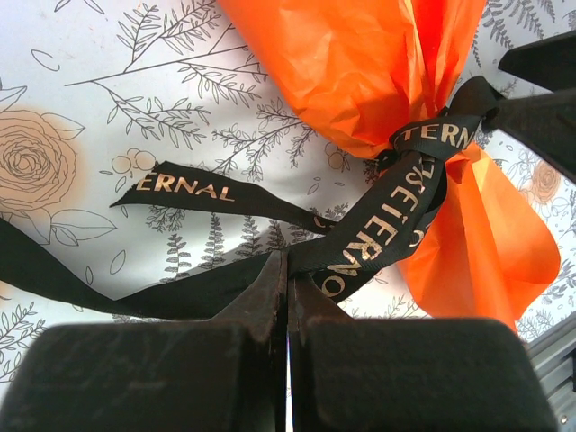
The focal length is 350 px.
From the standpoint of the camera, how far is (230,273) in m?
0.185

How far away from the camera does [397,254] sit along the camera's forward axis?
140 millimetres

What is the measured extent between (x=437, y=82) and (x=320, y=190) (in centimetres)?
8.3

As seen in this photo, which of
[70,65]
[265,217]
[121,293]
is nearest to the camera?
[70,65]

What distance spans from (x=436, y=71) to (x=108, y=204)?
0.569ft

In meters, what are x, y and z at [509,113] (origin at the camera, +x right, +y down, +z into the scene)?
(0.124, -0.057, 0.193)

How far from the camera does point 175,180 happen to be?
0.555 ft

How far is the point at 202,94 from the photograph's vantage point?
171mm

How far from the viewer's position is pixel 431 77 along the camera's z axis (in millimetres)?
179

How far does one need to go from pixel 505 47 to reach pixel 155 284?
0.936ft

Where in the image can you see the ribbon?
[396,226]

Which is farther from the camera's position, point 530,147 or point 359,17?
point 530,147

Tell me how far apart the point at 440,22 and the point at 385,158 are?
71 millimetres

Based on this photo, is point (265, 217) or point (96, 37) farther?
point (265, 217)

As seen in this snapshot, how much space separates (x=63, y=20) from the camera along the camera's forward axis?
14.4 cm

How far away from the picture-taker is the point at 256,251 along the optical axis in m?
0.196

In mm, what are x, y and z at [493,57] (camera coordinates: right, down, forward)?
(150, -114, 249)

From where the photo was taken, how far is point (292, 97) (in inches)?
6.61
